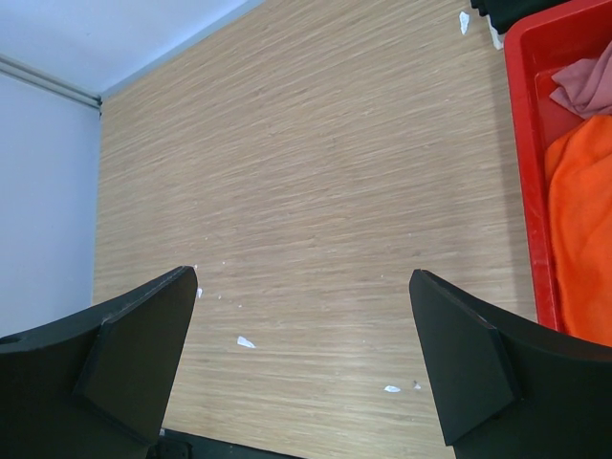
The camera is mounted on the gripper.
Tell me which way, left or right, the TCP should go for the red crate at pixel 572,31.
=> right
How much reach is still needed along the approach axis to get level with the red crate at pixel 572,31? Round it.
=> 26 cm
